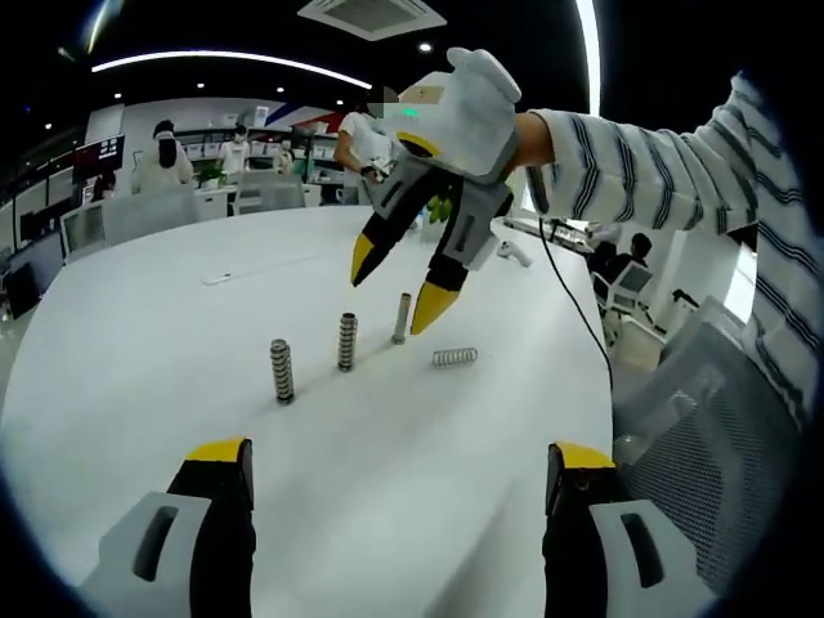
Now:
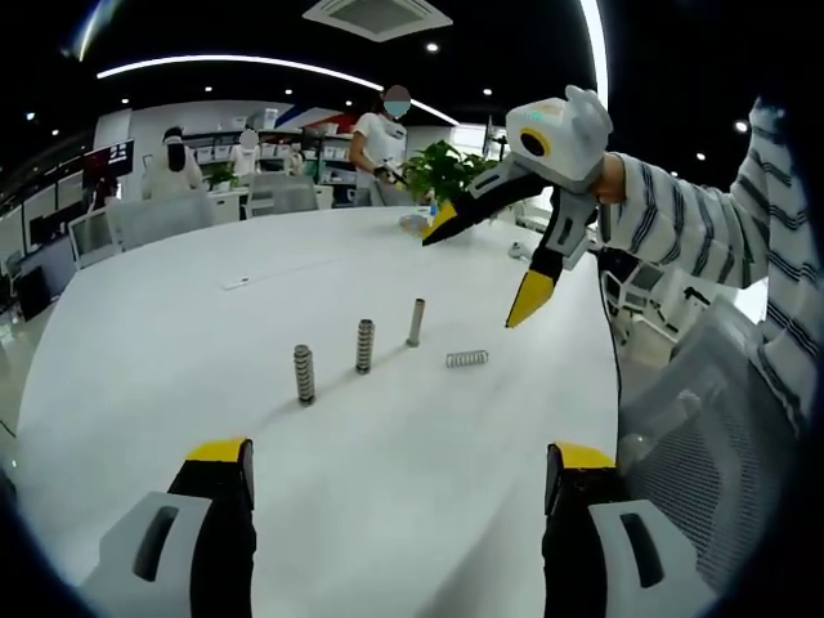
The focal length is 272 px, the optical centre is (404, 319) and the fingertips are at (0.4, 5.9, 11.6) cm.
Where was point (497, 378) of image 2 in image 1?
[487, 377]
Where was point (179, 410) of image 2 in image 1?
[160, 406]
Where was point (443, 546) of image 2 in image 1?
[441, 546]
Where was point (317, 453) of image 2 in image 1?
[297, 454]
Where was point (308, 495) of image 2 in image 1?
[294, 492]
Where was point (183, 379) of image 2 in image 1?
[164, 375]
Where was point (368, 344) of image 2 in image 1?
[351, 340]
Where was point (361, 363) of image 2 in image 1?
[343, 360]
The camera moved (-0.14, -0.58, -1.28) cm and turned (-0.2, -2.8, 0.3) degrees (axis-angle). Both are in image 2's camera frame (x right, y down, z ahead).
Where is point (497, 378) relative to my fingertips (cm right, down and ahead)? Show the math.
Match in image 1: (487, 377)
Lens distortion: small
Without the rotation = (487, 377) rotated by (0.2, 2.8, -0.3) degrees = (502, 376)
Shift in x = 502 − 497 = 5 px, too small to triangulate
Estimated depth ≈ 28.9 cm
Right of the camera ≈ 10.5 cm
Down from the camera ≈ 6.7 cm
Offset = (right, down, depth) − fingertips = (10.5, 6.7, 28.9) − (0.4, 5.9, 11.6) = (10.1, 0.8, 17.3) cm
Between the fingers? no
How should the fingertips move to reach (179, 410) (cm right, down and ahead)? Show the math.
Match in image 1: (160, 406)
Lens distortion: too large to triangulate
Estimated depth ≈ 17.6 cm
Right of the camera ≈ -20.7 cm
Down from the camera ≈ 8.4 cm
Offset = (right, down, depth) − fingertips = (-20.7, 8.4, 17.6) − (0.4, 5.9, 11.6) = (-21.1, 2.5, 6.0) cm
Between the fingers? no
